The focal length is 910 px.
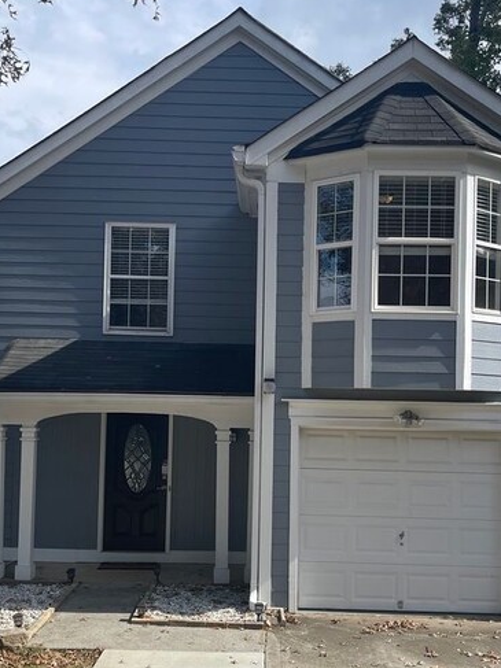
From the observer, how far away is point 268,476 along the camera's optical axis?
10.5m

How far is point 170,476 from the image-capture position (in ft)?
43.4

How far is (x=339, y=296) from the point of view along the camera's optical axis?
10.5 m

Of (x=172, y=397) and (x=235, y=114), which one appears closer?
(x=172, y=397)

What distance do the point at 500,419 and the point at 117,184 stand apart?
21.0ft

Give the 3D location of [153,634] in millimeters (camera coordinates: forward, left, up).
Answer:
(9411, 1025, -3158)

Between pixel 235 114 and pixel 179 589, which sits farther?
pixel 235 114

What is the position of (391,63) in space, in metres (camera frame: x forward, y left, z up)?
(11.00, -1.67, 3.19)

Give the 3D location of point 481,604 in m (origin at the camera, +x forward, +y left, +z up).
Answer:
(10.52, -2.70, -3.16)

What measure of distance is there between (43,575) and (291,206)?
234 inches

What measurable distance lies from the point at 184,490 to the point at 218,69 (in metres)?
6.19

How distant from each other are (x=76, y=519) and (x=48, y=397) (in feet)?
8.36

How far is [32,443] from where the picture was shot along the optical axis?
462 inches

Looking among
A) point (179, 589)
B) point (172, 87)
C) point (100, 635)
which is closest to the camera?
point (100, 635)

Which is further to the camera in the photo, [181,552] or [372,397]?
[181,552]

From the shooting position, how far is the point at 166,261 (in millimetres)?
13305

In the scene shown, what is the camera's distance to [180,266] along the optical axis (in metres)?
13.2

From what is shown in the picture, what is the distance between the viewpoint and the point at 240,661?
847 cm

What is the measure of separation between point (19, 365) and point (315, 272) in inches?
171

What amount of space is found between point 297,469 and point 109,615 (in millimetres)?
2706

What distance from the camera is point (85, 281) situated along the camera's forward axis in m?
13.1

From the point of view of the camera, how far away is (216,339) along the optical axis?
43.3 ft

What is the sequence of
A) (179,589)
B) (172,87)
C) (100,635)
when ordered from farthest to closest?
(172,87) > (179,589) > (100,635)
